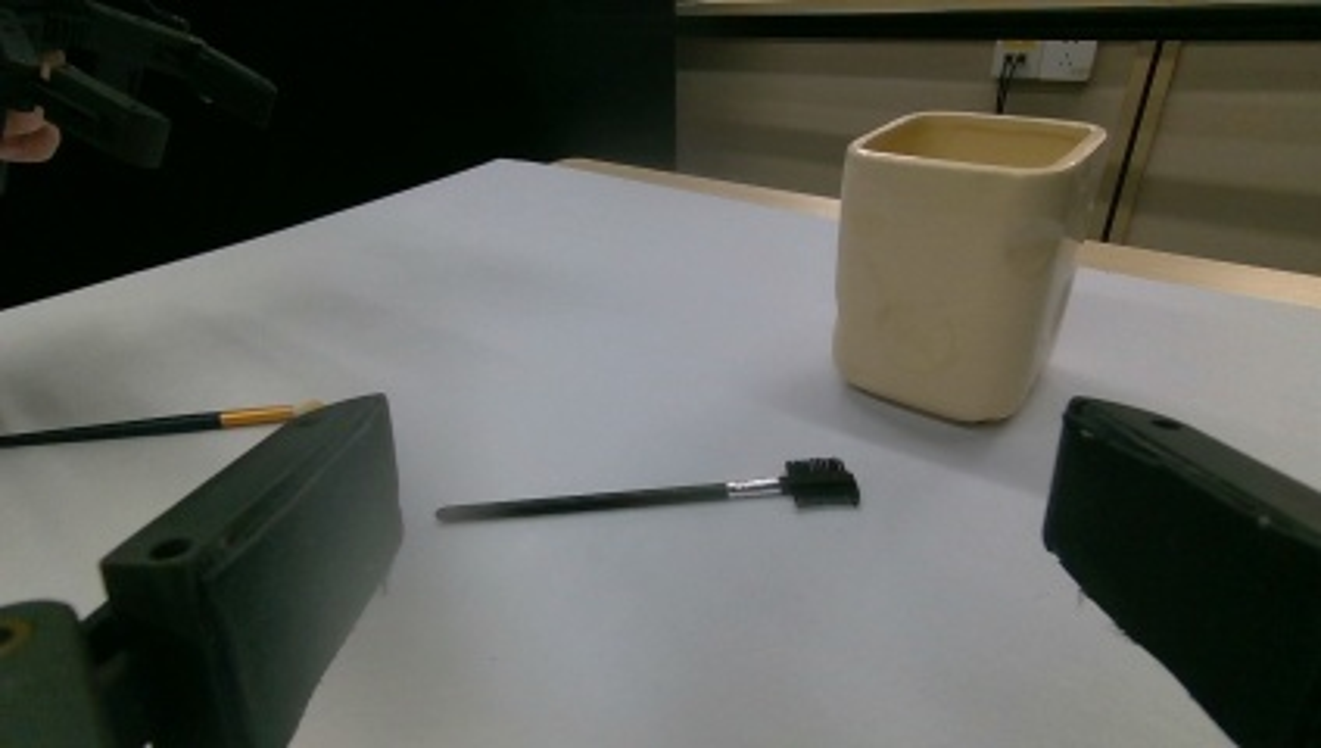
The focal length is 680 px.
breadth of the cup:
8.6 cm
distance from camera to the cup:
24.5 cm
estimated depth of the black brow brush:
26.2 cm
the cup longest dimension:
13.4 cm
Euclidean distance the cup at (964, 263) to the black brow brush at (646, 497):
14.6 cm
